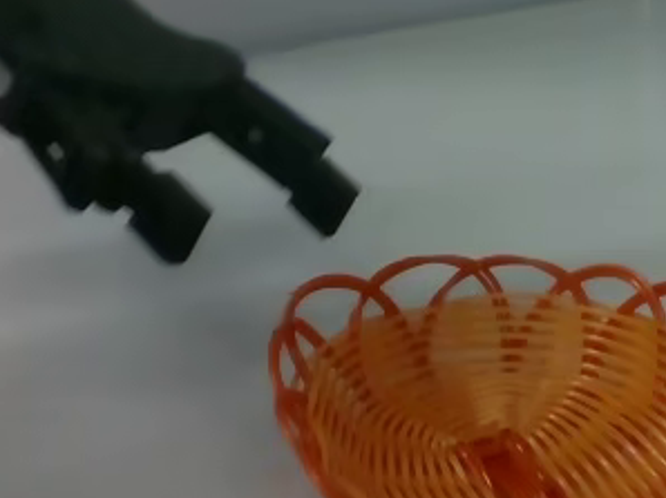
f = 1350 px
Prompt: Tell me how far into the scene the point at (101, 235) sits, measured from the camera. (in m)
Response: The camera sees the point at (101, 235) at a depth of 0.583m.

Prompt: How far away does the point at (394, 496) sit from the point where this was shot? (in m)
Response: Seen from the camera, the point at (394, 496) lies at a depth of 0.339m.

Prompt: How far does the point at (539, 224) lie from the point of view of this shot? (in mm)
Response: The z-distance from the camera to the point at (539, 224) is 541mm.

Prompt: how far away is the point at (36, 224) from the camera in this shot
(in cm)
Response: The distance from the camera to the point at (36, 224) is 60.7cm.

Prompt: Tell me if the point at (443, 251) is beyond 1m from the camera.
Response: No.

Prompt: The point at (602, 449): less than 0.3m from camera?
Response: No.

